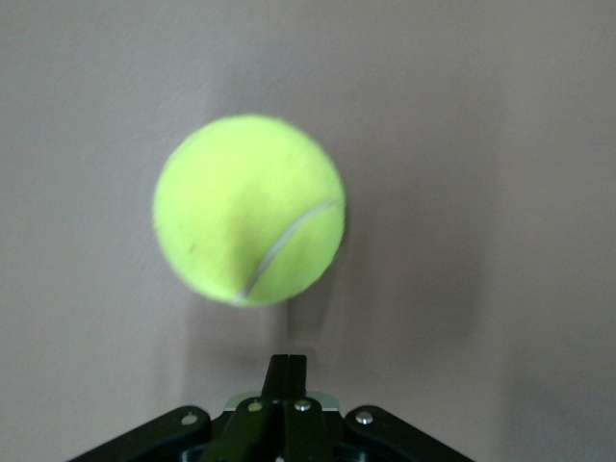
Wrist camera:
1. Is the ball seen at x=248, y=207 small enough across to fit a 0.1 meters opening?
Yes.
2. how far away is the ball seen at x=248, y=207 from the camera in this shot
Approximately 12.3 centimeters.
